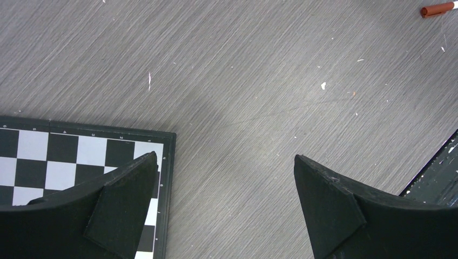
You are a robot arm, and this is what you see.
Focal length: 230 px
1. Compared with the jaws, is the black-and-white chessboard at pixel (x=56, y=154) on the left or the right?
Left
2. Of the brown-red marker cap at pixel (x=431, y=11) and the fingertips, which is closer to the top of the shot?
The brown-red marker cap at pixel (x=431, y=11)
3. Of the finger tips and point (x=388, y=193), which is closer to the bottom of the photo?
Point (x=388, y=193)
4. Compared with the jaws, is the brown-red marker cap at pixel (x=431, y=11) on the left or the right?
Right
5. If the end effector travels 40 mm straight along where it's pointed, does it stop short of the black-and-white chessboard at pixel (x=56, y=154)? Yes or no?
Yes
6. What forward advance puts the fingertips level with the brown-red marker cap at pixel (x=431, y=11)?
256 mm
